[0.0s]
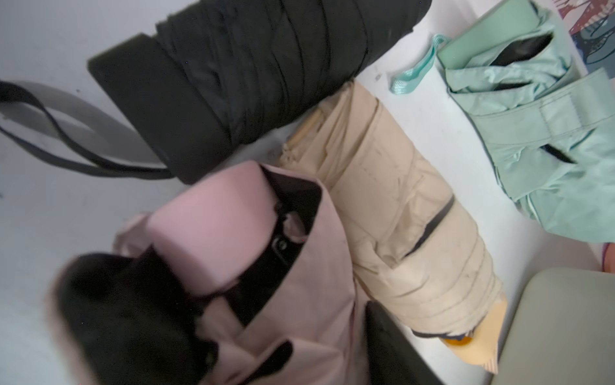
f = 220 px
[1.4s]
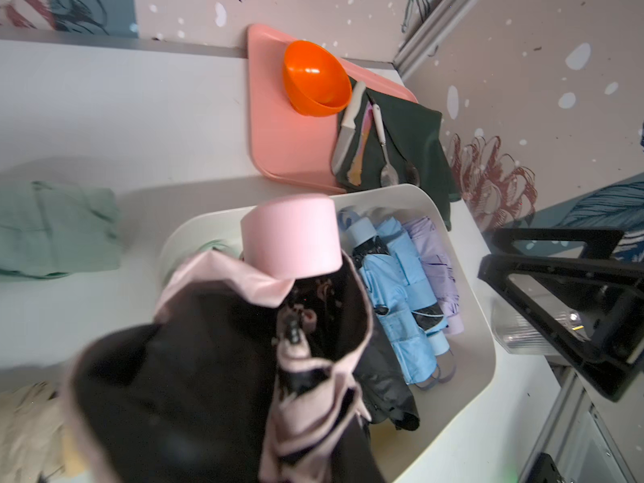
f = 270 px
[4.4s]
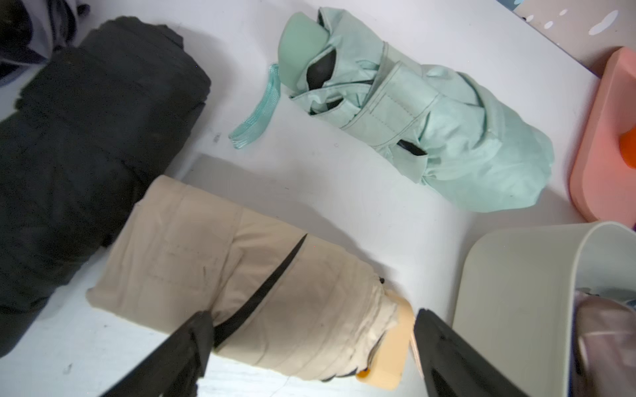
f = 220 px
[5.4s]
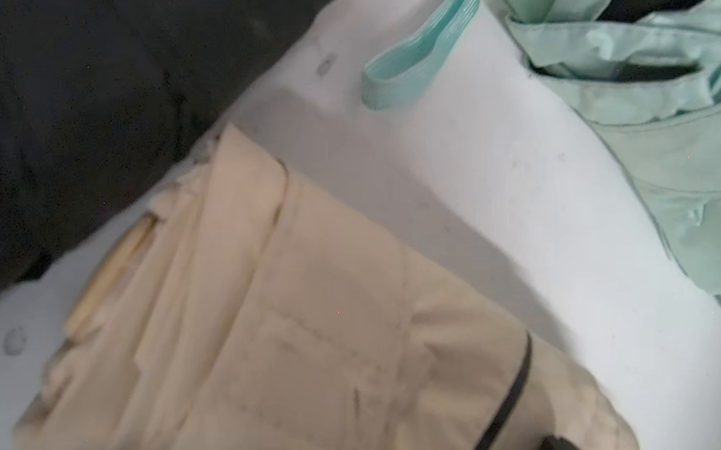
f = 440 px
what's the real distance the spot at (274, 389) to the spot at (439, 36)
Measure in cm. 10.3 centimeters.
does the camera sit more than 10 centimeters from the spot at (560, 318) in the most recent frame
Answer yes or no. Yes.
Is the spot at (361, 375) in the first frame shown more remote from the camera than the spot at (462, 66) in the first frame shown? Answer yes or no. No.
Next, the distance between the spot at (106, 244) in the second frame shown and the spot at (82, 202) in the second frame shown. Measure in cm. 3.3 centimeters.
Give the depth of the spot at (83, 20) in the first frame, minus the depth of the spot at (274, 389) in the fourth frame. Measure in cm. 2.1 centimeters.
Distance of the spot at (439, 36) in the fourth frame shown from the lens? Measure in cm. 12.8 centimeters.
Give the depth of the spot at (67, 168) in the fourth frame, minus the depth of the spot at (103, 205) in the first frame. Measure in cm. -2.8 centimeters.
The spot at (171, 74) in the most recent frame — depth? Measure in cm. 6.6 centimeters.
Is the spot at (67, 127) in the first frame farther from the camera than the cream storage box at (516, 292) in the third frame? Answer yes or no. No.
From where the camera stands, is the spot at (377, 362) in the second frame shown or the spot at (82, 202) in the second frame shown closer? The spot at (82, 202) in the second frame shown.
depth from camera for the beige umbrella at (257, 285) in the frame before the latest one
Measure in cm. 10.8 centimeters.
